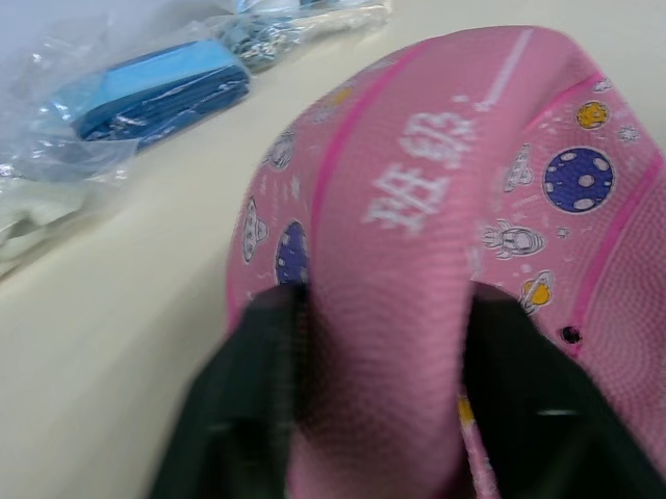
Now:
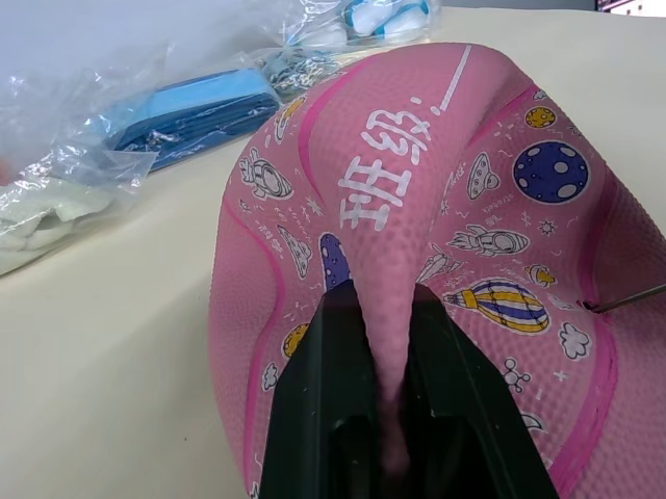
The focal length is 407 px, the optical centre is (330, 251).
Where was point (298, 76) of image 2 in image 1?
[261, 45]
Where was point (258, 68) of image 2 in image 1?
[216, 38]
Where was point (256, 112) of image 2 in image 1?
[226, 87]
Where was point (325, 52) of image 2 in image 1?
[283, 18]
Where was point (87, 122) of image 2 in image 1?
[42, 111]
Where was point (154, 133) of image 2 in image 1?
[119, 118]
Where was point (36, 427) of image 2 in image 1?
[70, 452]
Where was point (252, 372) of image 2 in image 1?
hidden
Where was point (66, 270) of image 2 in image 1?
[51, 279]
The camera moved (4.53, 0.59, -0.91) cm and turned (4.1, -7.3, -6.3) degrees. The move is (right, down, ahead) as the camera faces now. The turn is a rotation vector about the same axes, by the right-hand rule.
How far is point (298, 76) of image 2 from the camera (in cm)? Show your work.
In image 1: (261, 45)
Lens distortion: small
Corrected for the turn = (261, 45) rotated by (-4.1, 7.3, 6.3) degrees = (335, 79)
Disparity in x = 335 - 298 = 37 px
Pixels from centre = 335 - 330 = 5 px
Depth = (focal length · move right - pixels from centre · move ahead) / disparity = (407 · 4.53 - 5 · (-0.91)) / 37 = (1843.71 - (-4.55)) / 37 = 1848.26 / 37 = 50.0 cm
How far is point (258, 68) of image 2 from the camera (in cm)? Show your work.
In image 1: (216, 38)
Lens distortion: small
Corrected for the turn = (216, 38) rotated by (-4.1, 7.3, 6.3) degrees = (294, 70)
Disparity in x = 294 - 258 = 36 px
Pixels from centre = 294 - 330 = -36 px
Depth = (focal length · move right - pixels from centre · move ahead) / disparity = (407 · 4.53 - (-36) · (-0.91)) / 36 = (1843.71 - 32.76) / 36 = 1810.95 / 36 = 50.3 cm
